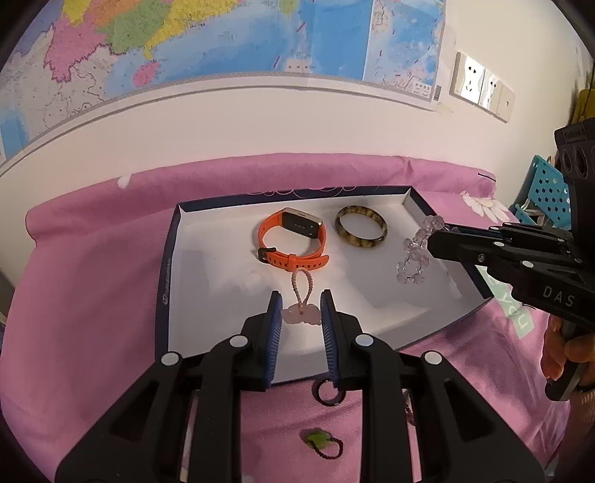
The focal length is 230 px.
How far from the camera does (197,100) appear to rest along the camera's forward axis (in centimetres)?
21.7

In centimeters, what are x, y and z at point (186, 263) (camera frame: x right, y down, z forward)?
(-10.7, 2.3, 19.7)

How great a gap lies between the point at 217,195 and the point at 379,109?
10.19 inches

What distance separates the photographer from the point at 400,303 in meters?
0.192

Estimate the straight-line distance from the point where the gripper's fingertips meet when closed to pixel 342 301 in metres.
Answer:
0.073

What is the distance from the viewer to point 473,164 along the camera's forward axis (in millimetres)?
394

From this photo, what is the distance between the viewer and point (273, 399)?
130mm

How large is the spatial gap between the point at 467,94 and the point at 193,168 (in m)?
0.474

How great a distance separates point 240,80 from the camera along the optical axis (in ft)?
0.707

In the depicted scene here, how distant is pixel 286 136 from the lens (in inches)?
11.12

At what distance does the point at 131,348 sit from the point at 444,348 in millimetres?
271

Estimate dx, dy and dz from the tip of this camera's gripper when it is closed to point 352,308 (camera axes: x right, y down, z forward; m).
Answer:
(0.046, 0.024, 0.056)

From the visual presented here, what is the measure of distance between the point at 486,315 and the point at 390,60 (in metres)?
0.345

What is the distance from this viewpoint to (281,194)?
0.245 meters

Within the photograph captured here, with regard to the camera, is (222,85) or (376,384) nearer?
(376,384)

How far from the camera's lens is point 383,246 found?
24.0cm

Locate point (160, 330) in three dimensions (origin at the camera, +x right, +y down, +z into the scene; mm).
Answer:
(-97, 63, 128)

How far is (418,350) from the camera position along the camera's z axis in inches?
6.29

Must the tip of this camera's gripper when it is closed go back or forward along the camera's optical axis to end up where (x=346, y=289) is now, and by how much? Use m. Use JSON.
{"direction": "forward", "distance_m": 0.069}

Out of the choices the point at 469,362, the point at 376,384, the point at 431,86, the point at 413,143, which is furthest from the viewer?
the point at 413,143

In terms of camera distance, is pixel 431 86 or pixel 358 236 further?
pixel 431 86

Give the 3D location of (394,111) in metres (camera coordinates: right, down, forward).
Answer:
(0.142, -0.193, 0.285)

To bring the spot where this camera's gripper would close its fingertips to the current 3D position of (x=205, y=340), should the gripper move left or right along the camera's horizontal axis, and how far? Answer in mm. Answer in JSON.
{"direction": "left", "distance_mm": 72}

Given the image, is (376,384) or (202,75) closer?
(376,384)

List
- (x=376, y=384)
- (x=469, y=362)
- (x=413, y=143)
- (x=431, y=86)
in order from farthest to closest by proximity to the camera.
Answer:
(x=413, y=143) > (x=431, y=86) > (x=469, y=362) > (x=376, y=384)

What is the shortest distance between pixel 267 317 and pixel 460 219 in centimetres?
33.5

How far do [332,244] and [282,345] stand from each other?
4.56 inches
